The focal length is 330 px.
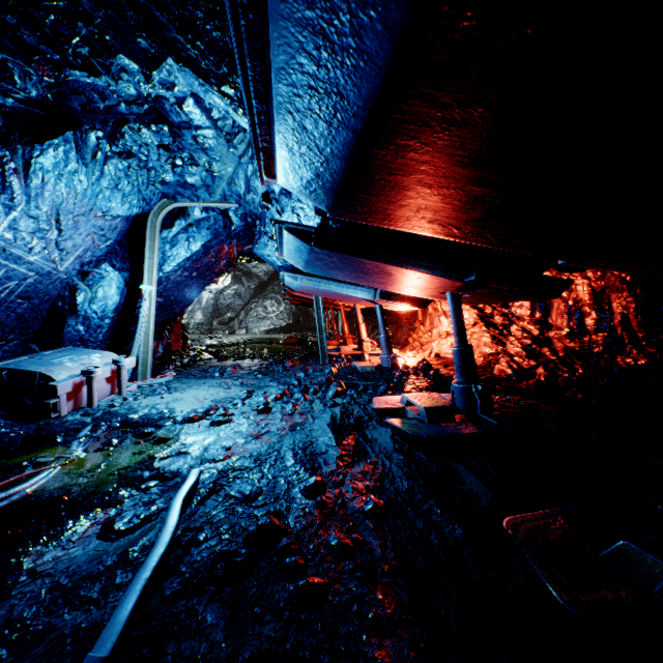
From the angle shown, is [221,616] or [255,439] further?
[255,439]

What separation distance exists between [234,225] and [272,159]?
6346mm

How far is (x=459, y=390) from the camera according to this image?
415 centimetres

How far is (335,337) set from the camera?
1553 cm

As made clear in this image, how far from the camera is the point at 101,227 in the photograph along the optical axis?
5.80m

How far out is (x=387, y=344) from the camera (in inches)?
292

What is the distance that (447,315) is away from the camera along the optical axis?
8.95 meters

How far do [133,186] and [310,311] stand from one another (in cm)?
1834

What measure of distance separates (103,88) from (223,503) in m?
5.16

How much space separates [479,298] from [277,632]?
3.90 meters

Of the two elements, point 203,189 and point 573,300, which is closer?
point 573,300

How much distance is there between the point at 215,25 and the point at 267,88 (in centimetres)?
96

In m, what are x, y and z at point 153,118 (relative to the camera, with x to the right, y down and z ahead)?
(-2.51, -3.00, 4.68)

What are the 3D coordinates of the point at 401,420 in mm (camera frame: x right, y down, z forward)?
(807, 1023, 3828)

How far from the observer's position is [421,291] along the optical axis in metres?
4.40

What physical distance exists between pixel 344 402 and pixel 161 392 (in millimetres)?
3439

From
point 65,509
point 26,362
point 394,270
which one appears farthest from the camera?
point 26,362

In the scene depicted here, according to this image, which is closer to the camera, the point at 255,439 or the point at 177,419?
the point at 255,439

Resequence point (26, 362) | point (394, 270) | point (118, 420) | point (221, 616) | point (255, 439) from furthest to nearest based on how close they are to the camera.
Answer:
point (26, 362) → point (118, 420) → point (255, 439) → point (394, 270) → point (221, 616)

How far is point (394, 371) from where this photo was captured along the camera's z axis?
264 inches

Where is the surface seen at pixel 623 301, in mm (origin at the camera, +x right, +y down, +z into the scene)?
(3697, -374, 4203)

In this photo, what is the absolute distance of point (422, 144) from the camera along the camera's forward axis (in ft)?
3.34

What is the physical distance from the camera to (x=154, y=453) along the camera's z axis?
3.53 meters
